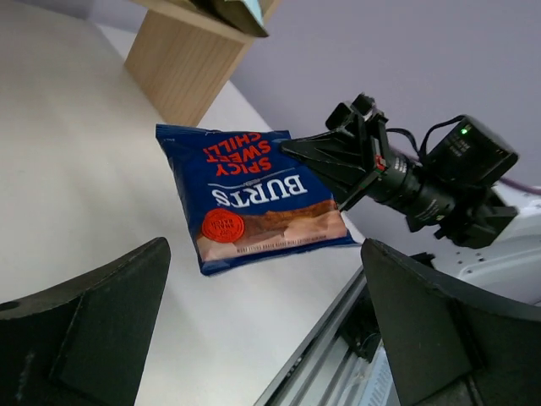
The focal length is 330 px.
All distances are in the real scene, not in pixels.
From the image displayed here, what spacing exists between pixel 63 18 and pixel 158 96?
0.227 metres

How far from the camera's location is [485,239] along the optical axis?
0.371 m

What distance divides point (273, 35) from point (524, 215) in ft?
2.447

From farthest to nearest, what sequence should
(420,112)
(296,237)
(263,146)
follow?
(420,112) → (263,146) → (296,237)

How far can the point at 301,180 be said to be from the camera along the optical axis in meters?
0.272

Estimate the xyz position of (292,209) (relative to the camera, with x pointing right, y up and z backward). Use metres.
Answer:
(0.016, -0.002, -0.252)

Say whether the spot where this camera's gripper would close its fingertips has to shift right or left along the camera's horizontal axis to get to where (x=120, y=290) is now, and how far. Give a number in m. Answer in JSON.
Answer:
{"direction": "left", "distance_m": 0.045}

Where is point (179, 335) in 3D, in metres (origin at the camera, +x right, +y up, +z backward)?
(-0.098, -0.137, -0.349)

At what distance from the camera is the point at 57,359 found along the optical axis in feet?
0.233

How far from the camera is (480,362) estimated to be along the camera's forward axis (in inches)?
2.70

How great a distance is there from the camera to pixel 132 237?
0.390 meters

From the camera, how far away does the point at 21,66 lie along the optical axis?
452 millimetres

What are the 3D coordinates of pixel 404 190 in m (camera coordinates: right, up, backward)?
(0.137, 0.016, -0.340)

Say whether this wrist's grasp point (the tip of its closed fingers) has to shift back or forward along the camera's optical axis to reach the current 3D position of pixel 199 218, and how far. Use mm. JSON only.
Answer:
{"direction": "forward", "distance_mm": 83}

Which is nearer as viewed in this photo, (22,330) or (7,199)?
(22,330)

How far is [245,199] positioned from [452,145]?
8.66 inches

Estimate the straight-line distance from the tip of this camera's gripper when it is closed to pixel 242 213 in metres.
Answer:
0.095

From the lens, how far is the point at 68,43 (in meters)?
0.550

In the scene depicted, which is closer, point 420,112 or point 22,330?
point 22,330

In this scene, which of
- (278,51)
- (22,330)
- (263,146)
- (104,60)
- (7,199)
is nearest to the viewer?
(22,330)

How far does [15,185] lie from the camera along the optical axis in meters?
0.340

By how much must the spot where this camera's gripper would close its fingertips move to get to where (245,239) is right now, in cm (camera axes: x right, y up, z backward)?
(-1.6, -0.4, -7.7)

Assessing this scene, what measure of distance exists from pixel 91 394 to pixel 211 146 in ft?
0.750

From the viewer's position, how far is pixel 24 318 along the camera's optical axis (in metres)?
0.064

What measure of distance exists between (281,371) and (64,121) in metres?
0.432

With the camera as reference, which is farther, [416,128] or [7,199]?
[416,128]

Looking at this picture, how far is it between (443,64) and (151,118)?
0.615 m
